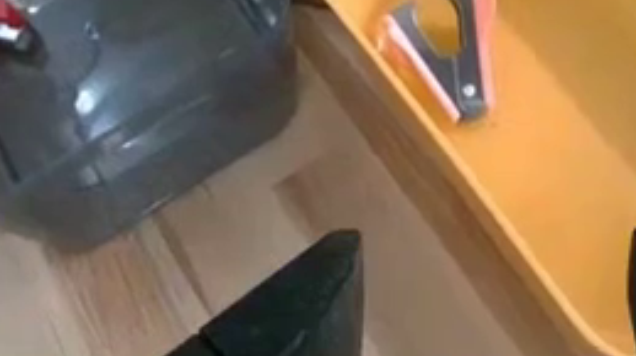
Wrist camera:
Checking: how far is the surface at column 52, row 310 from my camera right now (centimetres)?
33.2 cm

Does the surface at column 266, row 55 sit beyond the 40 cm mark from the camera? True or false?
False

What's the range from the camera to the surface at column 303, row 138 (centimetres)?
34.1 cm

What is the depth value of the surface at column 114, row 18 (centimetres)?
37.3 cm

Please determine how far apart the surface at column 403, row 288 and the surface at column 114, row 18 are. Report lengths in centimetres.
18.1 cm

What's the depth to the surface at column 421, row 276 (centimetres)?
31.3 cm

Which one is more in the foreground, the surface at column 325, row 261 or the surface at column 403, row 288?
The surface at column 325, row 261

